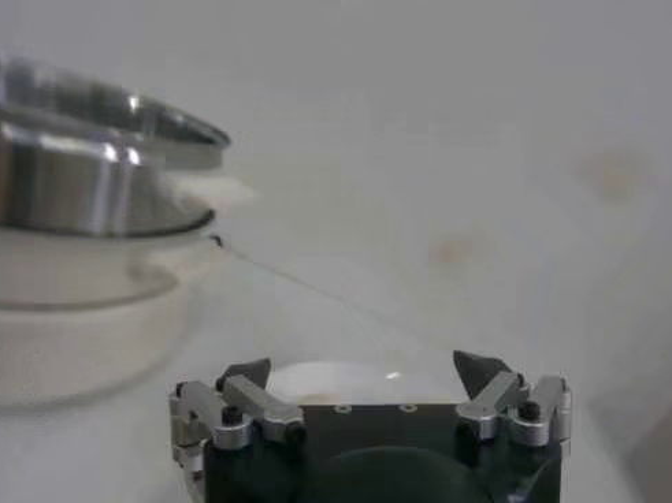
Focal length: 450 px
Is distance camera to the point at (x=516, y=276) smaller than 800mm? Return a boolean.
True
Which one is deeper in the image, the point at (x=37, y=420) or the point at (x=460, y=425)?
The point at (x=37, y=420).
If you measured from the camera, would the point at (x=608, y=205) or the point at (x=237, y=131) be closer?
The point at (x=608, y=205).
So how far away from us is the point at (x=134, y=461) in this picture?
328mm.
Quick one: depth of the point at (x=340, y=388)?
506mm.
